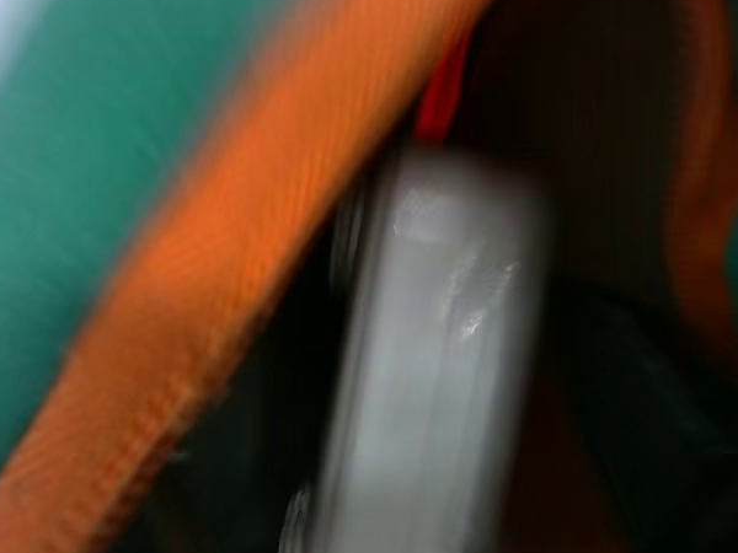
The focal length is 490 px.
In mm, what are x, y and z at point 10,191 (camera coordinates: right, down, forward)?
(-54, -13, 71)

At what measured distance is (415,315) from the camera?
0.208ft

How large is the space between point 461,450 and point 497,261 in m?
0.03

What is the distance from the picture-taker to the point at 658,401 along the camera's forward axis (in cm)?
6.7

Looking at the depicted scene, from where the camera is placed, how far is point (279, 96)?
0.06m

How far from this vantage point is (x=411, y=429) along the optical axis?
0.06 m

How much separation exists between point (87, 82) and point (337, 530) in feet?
0.24

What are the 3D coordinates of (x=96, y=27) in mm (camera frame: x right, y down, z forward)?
(-40, -36, 70)

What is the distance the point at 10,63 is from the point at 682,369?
0.10m

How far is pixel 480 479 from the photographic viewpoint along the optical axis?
6.3 cm

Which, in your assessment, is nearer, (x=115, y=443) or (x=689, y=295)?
(x=115, y=443)

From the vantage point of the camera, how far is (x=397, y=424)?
0.06m

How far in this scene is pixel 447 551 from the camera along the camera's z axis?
0.208 feet

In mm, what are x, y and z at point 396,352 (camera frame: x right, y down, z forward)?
(4, 10, 63)

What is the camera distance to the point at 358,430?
63mm

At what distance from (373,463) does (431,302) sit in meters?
0.02

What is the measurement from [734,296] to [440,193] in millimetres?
46

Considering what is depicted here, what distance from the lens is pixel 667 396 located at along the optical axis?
0.06 meters

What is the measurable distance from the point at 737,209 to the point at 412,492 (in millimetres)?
60
